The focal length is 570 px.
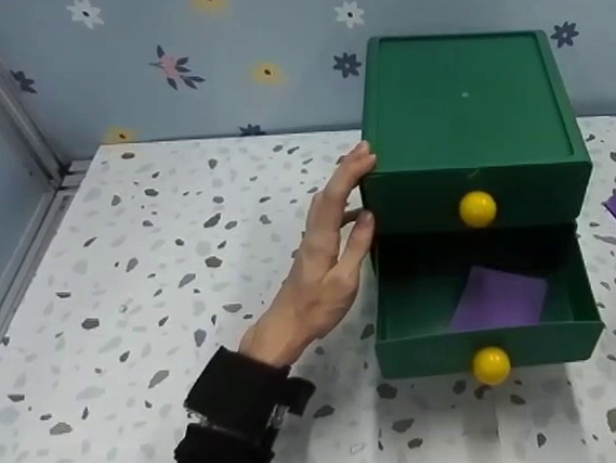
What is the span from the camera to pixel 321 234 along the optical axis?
1.506 feet

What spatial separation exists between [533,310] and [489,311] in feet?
0.128

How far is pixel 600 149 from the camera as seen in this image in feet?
2.361

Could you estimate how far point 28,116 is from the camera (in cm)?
86.9

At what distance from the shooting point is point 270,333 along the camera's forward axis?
1.532ft

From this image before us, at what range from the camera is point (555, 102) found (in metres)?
0.463

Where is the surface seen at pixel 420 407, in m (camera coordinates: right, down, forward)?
(0.106, 0.168, 0.544)

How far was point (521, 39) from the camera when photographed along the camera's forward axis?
1.758 feet

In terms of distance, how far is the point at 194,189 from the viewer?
808 mm

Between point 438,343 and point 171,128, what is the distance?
562 millimetres

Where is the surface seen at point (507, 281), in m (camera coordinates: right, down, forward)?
(0.181, 0.047, 0.506)

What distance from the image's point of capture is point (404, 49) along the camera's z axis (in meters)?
0.552

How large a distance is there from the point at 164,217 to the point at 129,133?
17.6 cm

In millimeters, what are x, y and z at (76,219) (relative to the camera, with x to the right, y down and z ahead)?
(-280, -17, 810)

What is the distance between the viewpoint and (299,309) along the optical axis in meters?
0.464

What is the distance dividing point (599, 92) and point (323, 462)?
60.3cm
